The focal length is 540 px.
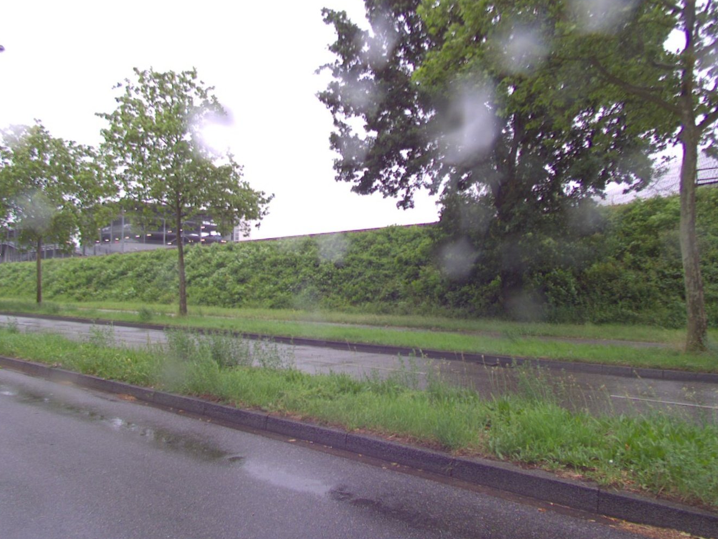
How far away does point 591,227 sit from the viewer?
68.3 ft

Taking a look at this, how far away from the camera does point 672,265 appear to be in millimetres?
23979

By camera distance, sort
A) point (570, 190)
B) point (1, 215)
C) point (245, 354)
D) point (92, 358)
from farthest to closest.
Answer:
1. point (1, 215)
2. point (570, 190)
3. point (92, 358)
4. point (245, 354)

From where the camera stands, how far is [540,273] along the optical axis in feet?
90.4

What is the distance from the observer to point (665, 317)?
70.6ft

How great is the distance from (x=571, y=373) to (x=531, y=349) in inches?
115

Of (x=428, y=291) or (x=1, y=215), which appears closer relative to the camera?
(x=428, y=291)

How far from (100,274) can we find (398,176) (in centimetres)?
4373

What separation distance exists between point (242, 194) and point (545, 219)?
1348 cm

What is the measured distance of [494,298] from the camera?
88.2 ft

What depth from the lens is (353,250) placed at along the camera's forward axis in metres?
37.8

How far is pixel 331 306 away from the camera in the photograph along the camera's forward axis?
104 feet

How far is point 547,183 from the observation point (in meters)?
20.9

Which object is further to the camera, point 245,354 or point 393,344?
point 393,344

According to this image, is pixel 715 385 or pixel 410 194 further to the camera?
pixel 410 194

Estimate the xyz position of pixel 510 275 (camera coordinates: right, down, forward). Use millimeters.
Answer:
(6303, 270, 23265)

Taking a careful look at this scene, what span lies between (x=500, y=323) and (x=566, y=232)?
553 centimetres

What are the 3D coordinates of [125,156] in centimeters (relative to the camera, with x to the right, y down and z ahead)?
(-1032, -486, 2308)

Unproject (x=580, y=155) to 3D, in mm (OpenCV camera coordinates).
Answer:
(8904, -4487, 22687)

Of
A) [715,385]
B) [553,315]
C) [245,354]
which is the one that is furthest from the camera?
[553,315]

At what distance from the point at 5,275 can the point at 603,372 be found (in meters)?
86.0

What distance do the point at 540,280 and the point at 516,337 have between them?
12.4 m

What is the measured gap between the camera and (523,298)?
2524 cm
